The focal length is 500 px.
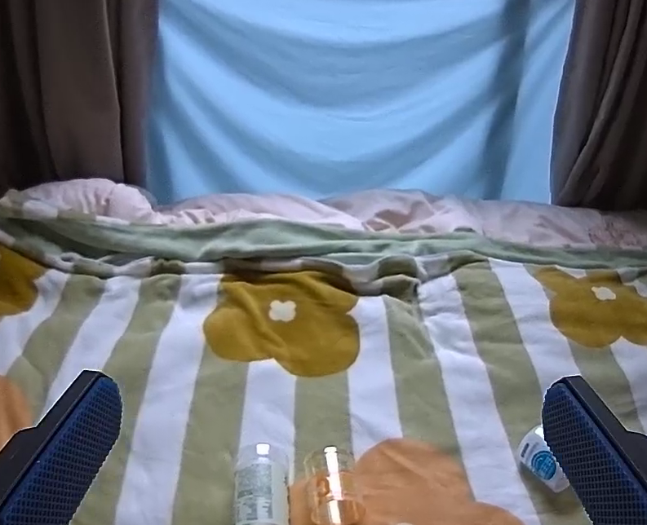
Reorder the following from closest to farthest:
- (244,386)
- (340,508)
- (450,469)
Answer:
(340,508)
(450,469)
(244,386)

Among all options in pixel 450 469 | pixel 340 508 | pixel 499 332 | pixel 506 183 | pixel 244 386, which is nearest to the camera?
pixel 340 508

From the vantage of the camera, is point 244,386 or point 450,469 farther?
point 244,386

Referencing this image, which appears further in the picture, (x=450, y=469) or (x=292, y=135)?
(x=292, y=135)

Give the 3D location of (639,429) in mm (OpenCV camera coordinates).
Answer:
(457, 249, 599)

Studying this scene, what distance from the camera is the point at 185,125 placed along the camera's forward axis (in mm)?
1171

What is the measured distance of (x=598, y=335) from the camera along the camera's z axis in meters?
0.727

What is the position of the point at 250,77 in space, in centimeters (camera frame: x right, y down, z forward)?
(-17.6, -43.9, 112.7)

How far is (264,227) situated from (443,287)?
13.34 inches

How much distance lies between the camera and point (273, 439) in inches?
23.95

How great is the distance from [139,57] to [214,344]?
68.3 cm

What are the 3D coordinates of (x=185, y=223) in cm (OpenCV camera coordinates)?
(-26.2, -7.3, 92.8)

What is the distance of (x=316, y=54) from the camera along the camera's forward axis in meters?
1.114

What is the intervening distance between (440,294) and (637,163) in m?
0.727

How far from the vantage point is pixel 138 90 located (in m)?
1.043

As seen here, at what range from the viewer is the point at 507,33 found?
43.53 inches

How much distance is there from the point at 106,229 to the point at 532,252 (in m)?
0.828

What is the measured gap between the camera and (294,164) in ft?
4.081

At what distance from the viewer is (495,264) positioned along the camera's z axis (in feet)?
2.908

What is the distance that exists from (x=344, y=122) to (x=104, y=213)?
24.45 inches

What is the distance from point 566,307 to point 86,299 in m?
0.799

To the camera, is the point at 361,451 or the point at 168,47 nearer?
the point at 361,451

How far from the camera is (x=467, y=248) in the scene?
0.919m
